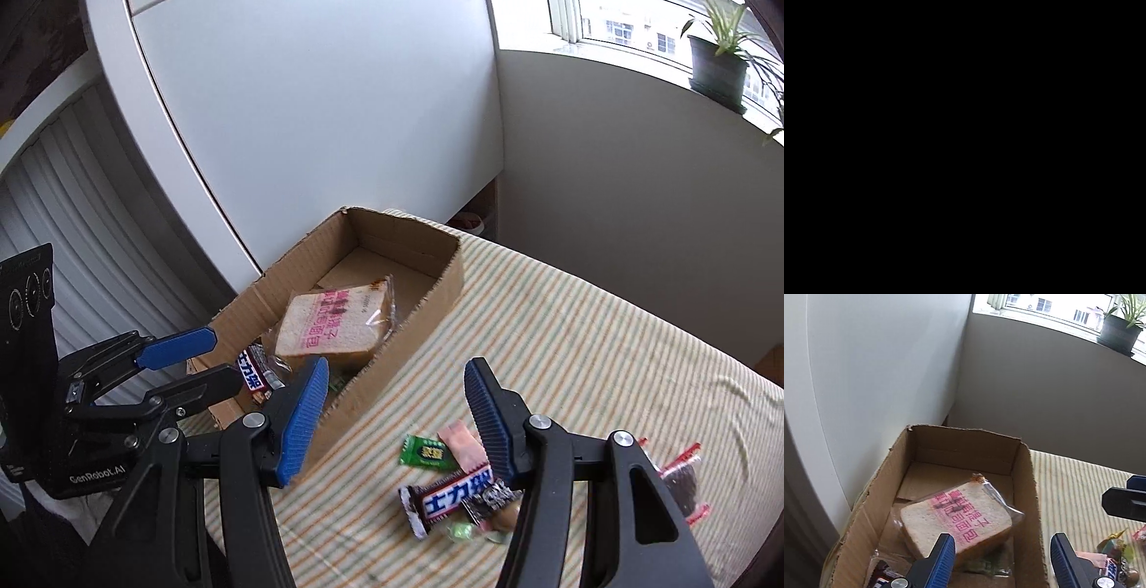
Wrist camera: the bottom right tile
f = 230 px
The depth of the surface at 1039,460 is 14.8 inches.
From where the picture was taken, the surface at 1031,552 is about 7.5 inches away.
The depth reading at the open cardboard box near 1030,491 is 9.5 inches.
